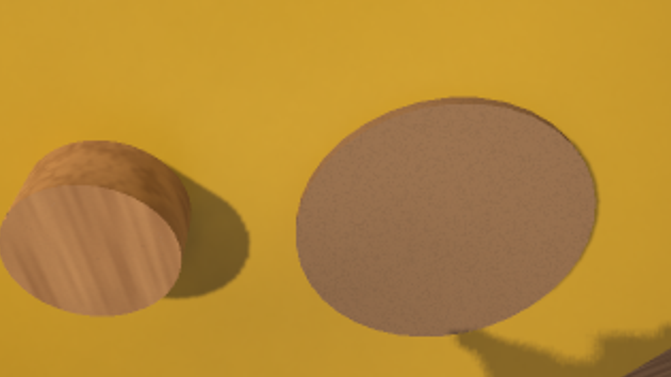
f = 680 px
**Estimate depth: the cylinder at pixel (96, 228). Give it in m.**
About 0.196 m.

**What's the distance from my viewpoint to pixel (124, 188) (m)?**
Depth: 0.191 m.

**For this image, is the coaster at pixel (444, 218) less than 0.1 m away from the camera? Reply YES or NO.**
NO

